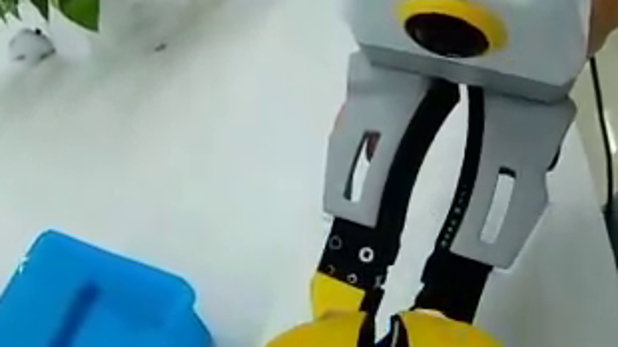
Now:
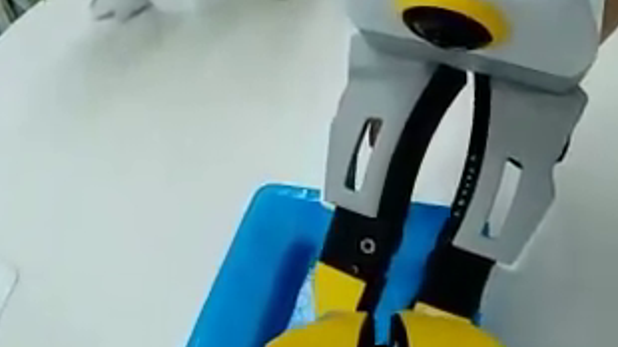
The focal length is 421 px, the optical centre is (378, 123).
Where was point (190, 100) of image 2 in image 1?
[54, 147]
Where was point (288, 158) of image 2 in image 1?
[105, 208]
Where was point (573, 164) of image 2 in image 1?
hidden
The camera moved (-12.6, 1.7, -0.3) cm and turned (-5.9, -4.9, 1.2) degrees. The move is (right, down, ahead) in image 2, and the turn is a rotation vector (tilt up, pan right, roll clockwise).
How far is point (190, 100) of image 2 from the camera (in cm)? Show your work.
In image 1: (54, 147)
Lens distortion: too large to triangulate
Depth ≈ 37.1 cm
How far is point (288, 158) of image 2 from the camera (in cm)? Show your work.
In image 1: (105, 208)
Lens distortion: too large to triangulate
Depth ≈ 30.8 cm
